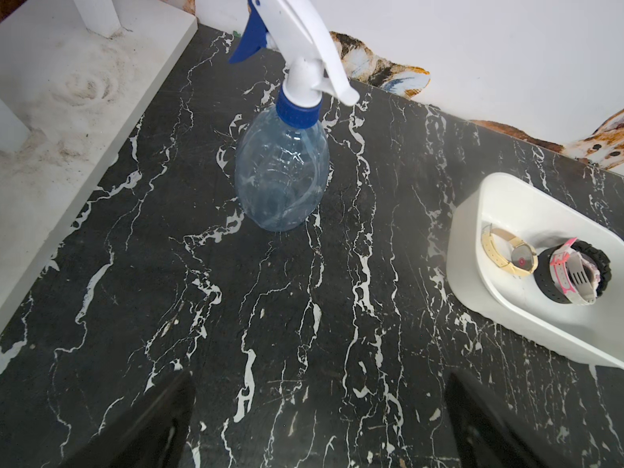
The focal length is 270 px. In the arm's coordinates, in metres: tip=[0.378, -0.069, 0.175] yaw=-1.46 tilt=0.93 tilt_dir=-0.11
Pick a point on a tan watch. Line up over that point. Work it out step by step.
Tan watch: at (521, 264)
Spot straight below the gripper: (270, 372)
Offset right in the image ≈ 0.308 m
Offset up in the image ≈ 0.113 m
Image right, in the arm's axes = (cos(yaw), sin(yaw)) = (cos(-1.46), sin(-1.46)) = (0.111, -0.994)
Image up, in the arm's axes = (-sin(yaw), cos(yaw)) = (0.994, 0.111)
Move = offset right * image right + offset up * image up = 0.308 * (0.111, -0.994) + 0.113 * (0.994, 0.111) = (0.147, -0.294) m
New position = tip + move = (0.378, -0.069) + (0.147, -0.294) = (0.525, -0.363) m
Distance to move = sqrt(0.147^2 + (-0.294)^2) = 0.329 m
Already lined up (within 0.02 m)? 0.329 >= 0.02, so no
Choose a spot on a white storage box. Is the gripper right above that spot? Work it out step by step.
White storage box: at (606, 332)
Spot straight below the gripper: (270, 372)
Offset right in the image ≈ 0.409 m
Offset up in the image ≈ 0.036 m
Image right, in the arm's axes = (cos(yaw), sin(yaw)) = (cos(-1.46), sin(-1.46)) = (0.111, -0.994)
Image up, in the arm's axes = (-sin(yaw), cos(yaw)) = (0.994, 0.111)
Move = offset right * image right + offset up * image up = 0.409 * (0.111, -0.994) + 0.036 * (0.994, 0.111) = (0.081, -0.403) m
New position = tip + move = (0.378, -0.069) + (0.081, -0.403) = (0.459, -0.472) m
Distance to move = sqrt(0.081^2 + (-0.403)^2) = 0.411 m
Lined up (within 0.02 m)? 0.411 >= 0.02, so no
